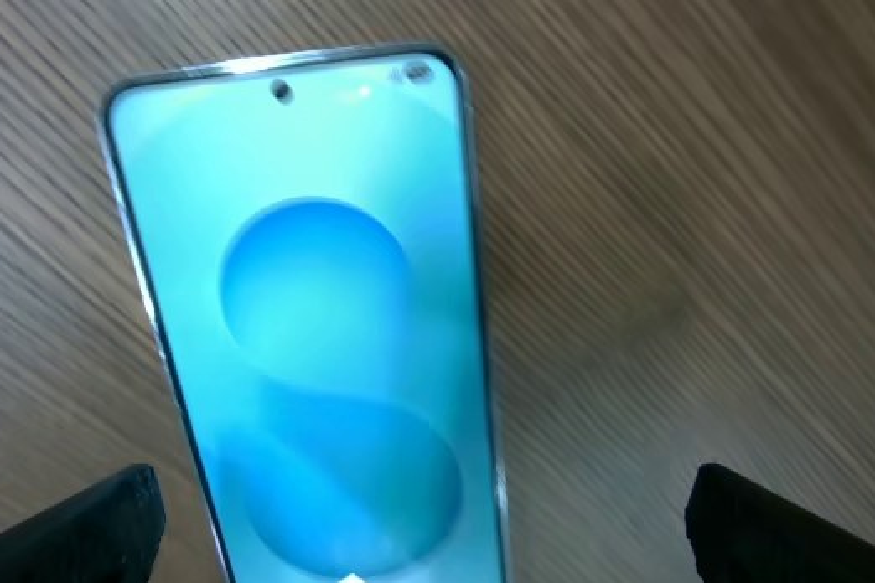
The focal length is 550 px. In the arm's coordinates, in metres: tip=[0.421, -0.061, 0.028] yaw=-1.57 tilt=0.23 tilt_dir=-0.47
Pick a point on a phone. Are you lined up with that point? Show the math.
Phone: at (289, 158)
Where the gripper would land: (412, 414)
Gap right in the picture: about -0.025 m
Gap up in the picture: about 0.057 m
Picture right, in the arm's axes = (cos(yaw), sin(yaw)) = (cos(-1.57), sin(-1.57)) = (0.001, -1.000)
Picture up, in the arm's axes = (-sin(yaw), cos(yaw)) = (1.000, 0.001)
Move = gap right * picture right + gap up * picture up = -0.025 * (0.001, -1.000) + 0.057 * (1.000, 0.001) = (0.057, 0.025) m
Target = tip + move = (0.421, -0.061) + (0.057, 0.025) = (0.478, -0.036) m
Length of the move = sqrt(0.057^2 + 0.025^2) = 0.062 m
Lined up (within 0.02 m)? 0.062 >= 0.02, so no
